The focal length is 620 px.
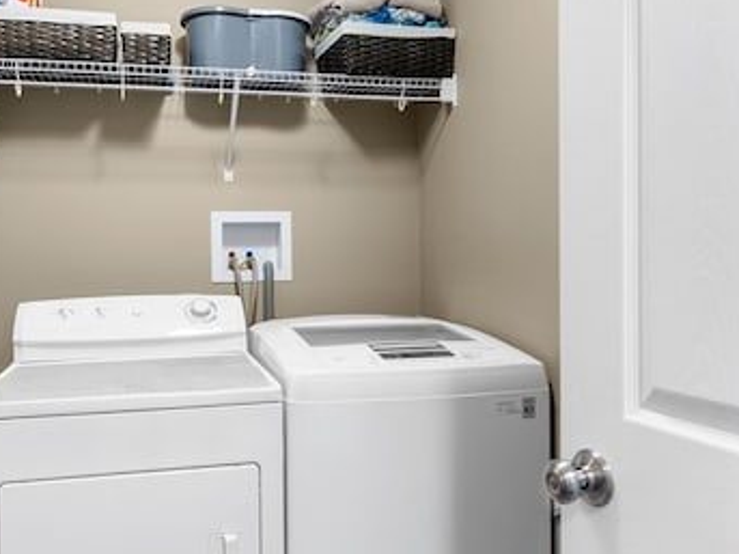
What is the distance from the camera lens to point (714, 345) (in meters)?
0.76

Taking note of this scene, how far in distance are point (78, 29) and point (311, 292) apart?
122cm

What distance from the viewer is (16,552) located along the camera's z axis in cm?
129

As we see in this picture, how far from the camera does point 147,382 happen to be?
4.87 feet

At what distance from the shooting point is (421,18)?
2.14 meters

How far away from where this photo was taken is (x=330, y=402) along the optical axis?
60.7 inches

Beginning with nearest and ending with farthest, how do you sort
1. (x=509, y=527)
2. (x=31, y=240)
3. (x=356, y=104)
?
(x=509, y=527) → (x=31, y=240) → (x=356, y=104)

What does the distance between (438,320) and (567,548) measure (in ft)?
4.46

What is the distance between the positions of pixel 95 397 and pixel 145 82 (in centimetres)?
108

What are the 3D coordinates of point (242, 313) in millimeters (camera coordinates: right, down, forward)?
(-412, 114, 1941)

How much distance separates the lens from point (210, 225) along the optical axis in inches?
87.1

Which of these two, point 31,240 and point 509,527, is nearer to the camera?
point 509,527

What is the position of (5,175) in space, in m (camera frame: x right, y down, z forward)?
(-1.26, -0.35, 1.97)

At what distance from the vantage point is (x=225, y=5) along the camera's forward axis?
2.11 meters

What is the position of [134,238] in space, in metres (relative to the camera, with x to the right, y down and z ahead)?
(-0.85, -0.14, 2.13)

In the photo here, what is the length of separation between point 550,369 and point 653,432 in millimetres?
960

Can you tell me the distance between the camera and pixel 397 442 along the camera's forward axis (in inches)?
63.1

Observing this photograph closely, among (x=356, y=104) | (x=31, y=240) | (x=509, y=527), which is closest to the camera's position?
(x=509, y=527)

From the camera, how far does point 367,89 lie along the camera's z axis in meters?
2.16

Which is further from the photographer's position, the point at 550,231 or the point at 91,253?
the point at 91,253

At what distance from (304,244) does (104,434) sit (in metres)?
1.17

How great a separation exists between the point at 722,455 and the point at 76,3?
222 centimetres

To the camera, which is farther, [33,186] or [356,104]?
[356,104]
